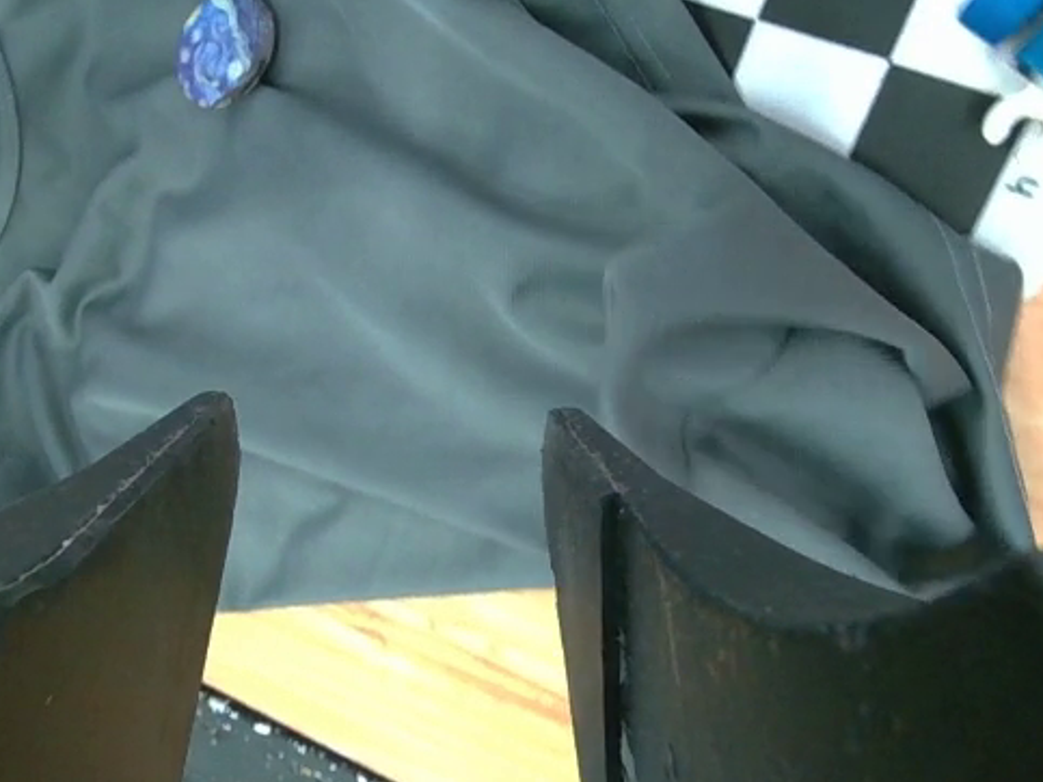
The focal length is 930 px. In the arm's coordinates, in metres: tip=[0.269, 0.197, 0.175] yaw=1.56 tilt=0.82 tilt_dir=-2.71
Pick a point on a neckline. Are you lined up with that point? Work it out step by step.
Neckline: at (1, 117)
Going straight down, the gripper lands at: (603, 299)
Error right in the picture: about -0.235 m
Error up in the picture: about 0.058 m
Picture right, in the arm's axes = (cos(yaw), sin(yaw)) = (cos(1.56), sin(1.56)) = (0.011, 1.000)
Picture up, in the arm's axes = (-sin(yaw), cos(yaw)) = (-1.000, 0.011)
Move = error right * picture right + error up * picture up = -0.235 * (0.011, 1.000) + 0.058 * (-1.000, 0.011) = (-0.061, -0.234) m
Target = tip + move = (0.269, 0.197) + (-0.061, -0.234) = (0.208, -0.037) m
Length of the move = sqrt((-0.061)^2 + (-0.234)^2) = 0.242 m
Lined up (within 0.02 m)? 0.242 >= 0.02, so no
